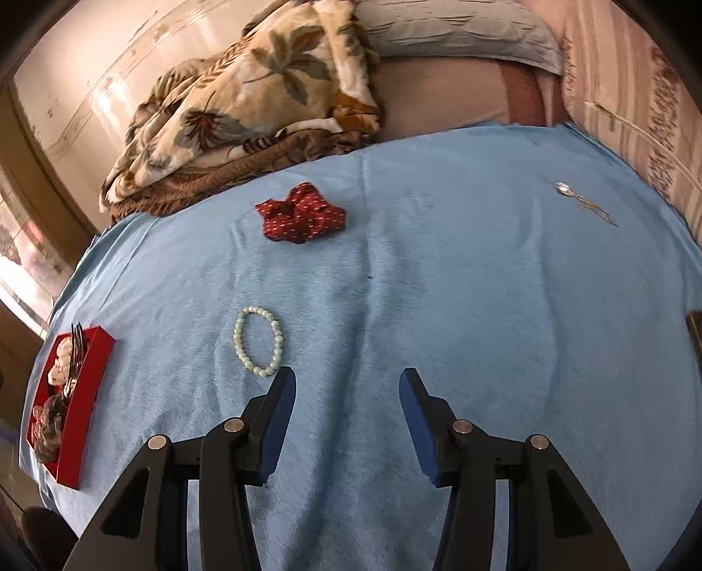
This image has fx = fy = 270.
Input: What depth would a depth sensor at the camera report for the spot at pixel (368, 72)?
Options: 325 millimetres | 710 millimetres | 3395 millimetres | 1553 millimetres
Output: 325 millimetres
Input: Of the red dotted scrunchie at (302, 215) and the spot at pixel (211, 424), which one is farther from the camera?
Options: the spot at pixel (211, 424) | the red dotted scrunchie at (302, 215)
Output: the red dotted scrunchie at (302, 215)
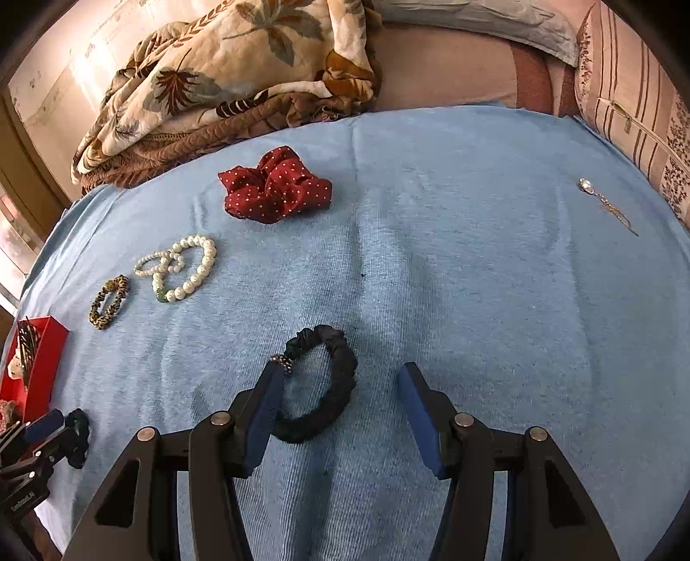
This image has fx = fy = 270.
Input: What depth would a depth sensor at the camera report for the spot at pixel (276, 154)?
Options: 200 millimetres | 293 millimetres
Output: 200 millimetres
Input: Of the spot at pixel (271, 483) and the spot at pixel (514, 137), which one is farther from the camera?
Options: the spot at pixel (271, 483) | the spot at pixel (514, 137)
Output: the spot at pixel (514, 137)
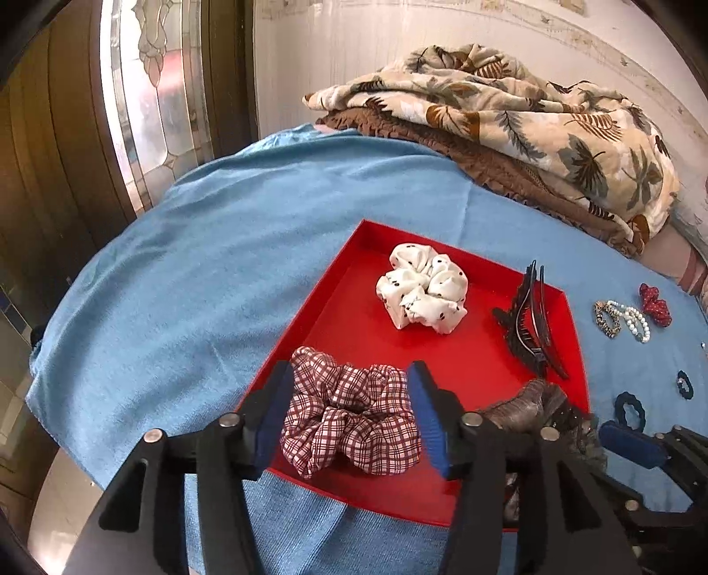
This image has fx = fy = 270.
Input: What depth would a depth sensor at the camera report for the red tray at (354, 319)?
Options: 398 millimetres | 221 millimetres
Output: 221 millimetres
Input: Of the folded leaf-print blanket at (508, 110) and the grey fuzzy scrunchie at (531, 406), which one is farther from the camera?
Options: the folded leaf-print blanket | the grey fuzzy scrunchie
Output: the folded leaf-print blanket
